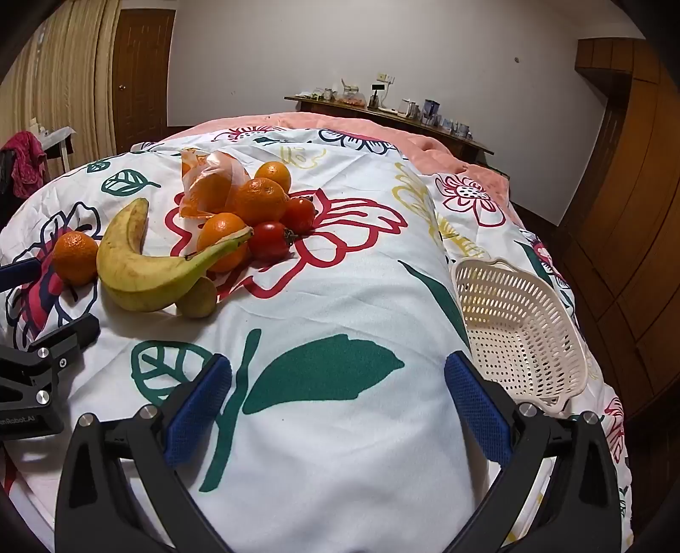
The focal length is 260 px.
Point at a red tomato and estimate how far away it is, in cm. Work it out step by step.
Position in the image: (270, 243)
Opposite edges: (262, 261), (278, 222)
Size in the image = √((278 − 262)² + (261 − 222)²) = 42 px
Physical size ≈ 2.9 cm
Depth = focal length × physical size ÷ size in the image = 260 × 2.9 ÷ 42 = 18.0 cm
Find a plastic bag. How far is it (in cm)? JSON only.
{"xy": [211, 177], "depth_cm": 17.2}
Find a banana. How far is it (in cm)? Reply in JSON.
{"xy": [140, 283], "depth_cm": 10.2}
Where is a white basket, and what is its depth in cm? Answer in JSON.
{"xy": [525, 346], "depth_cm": 26.1}
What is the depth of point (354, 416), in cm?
8.1
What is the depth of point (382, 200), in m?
0.24
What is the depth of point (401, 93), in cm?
212.6
